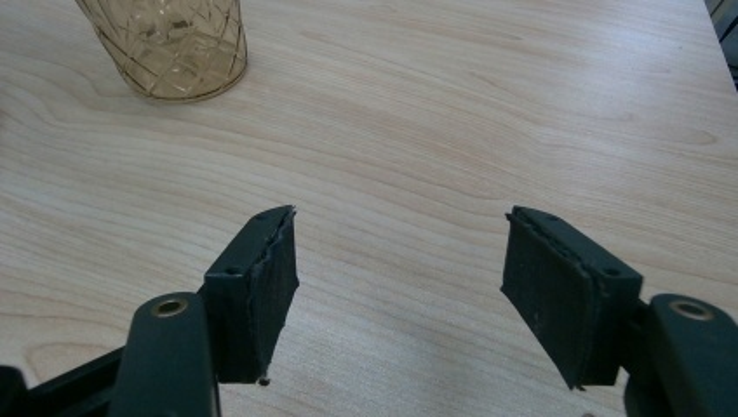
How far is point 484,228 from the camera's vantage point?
16.6cm

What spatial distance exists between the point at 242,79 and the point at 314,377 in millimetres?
174

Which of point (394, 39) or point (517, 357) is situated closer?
point (517, 357)

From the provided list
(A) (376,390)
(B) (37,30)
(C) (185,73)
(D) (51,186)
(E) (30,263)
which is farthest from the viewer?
(B) (37,30)

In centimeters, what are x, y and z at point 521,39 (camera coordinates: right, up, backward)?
(10.7, 11.9, -26.4)

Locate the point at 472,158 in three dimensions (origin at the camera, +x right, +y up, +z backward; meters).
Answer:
(0.053, 0.025, -0.192)

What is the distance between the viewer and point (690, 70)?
250 mm

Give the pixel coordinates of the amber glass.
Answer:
(167, 42)

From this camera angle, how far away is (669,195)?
0.182m

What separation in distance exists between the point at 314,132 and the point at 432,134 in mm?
62

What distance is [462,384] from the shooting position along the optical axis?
0.127 meters

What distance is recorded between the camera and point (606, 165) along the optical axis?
0.633ft

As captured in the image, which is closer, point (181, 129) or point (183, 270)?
point (183, 270)

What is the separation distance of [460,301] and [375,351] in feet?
0.125

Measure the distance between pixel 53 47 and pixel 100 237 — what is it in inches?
6.41

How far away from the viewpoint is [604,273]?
67 mm

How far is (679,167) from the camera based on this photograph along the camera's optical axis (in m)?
0.194

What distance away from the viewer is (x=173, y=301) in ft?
0.223
